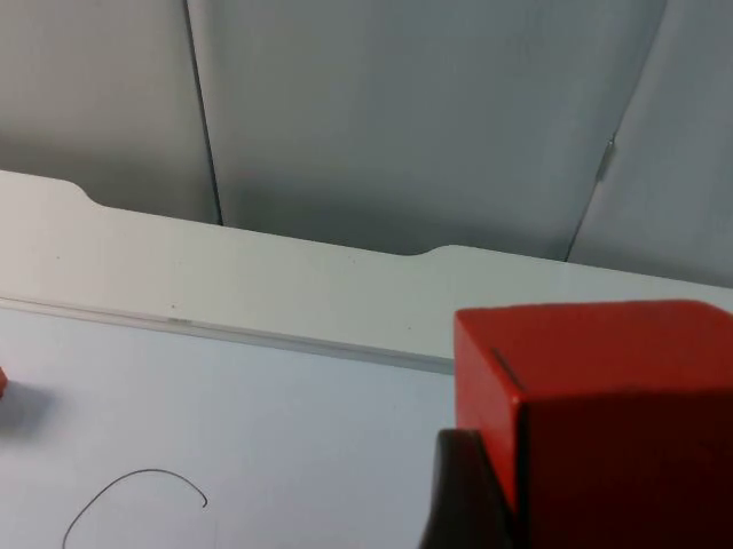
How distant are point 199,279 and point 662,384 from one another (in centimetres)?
62.9

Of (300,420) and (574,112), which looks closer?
(300,420)

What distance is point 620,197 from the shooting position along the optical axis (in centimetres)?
70.1

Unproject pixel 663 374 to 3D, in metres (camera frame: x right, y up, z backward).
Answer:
(0.042, -0.011, -0.100)

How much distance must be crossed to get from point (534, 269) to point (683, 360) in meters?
0.634

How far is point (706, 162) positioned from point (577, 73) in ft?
0.510

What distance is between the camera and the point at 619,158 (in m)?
0.668

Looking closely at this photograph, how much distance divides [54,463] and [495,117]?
0.482 meters

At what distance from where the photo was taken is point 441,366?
2.062 ft

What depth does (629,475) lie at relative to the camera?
0.096 m

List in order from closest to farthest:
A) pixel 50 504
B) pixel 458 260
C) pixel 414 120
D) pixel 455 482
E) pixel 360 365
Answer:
pixel 455 482 < pixel 50 504 < pixel 360 365 < pixel 414 120 < pixel 458 260

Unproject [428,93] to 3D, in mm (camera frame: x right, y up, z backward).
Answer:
(59, 187, -649)

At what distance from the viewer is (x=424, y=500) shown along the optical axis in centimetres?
54.1

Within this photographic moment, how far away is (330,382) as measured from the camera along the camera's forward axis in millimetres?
609

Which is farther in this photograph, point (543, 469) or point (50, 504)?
point (50, 504)

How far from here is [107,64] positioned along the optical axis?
2.288 feet

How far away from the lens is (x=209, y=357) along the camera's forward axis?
62.0 centimetres
